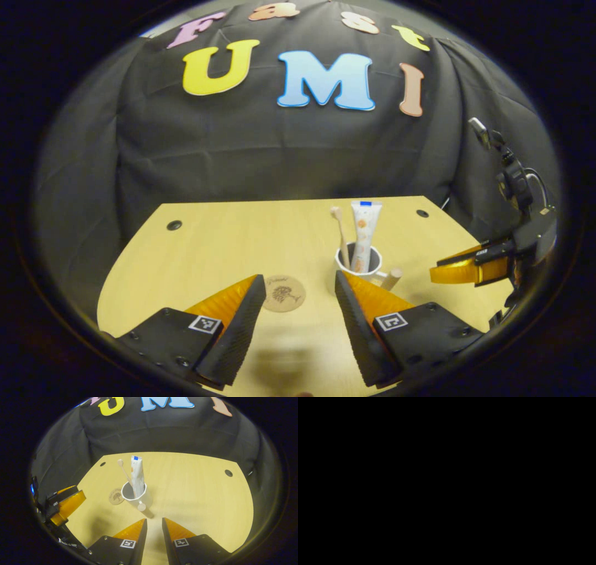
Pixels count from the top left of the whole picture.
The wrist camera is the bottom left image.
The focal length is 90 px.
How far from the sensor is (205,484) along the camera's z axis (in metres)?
0.31

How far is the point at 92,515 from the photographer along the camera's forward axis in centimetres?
30.4

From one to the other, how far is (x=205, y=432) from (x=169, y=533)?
619 millimetres

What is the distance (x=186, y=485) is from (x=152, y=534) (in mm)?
255

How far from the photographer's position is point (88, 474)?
1.794 ft

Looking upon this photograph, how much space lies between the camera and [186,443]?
0.48 m

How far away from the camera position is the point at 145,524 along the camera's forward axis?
0.13 m

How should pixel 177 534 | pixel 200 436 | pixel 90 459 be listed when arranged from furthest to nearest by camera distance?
pixel 90 459, pixel 200 436, pixel 177 534

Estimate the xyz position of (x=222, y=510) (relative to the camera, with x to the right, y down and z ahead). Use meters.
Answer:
(0.280, 0.125, 0.204)

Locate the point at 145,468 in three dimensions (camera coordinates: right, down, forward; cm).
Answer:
(-1.7, -7.9, 45.1)

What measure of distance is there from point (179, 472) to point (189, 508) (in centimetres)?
20.6

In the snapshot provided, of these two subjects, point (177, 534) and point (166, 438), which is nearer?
point (177, 534)

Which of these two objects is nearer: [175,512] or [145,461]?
[175,512]

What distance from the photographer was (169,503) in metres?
0.29

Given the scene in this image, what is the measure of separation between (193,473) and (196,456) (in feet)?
0.59

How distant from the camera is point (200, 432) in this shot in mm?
377

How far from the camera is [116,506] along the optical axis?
32.3 centimetres
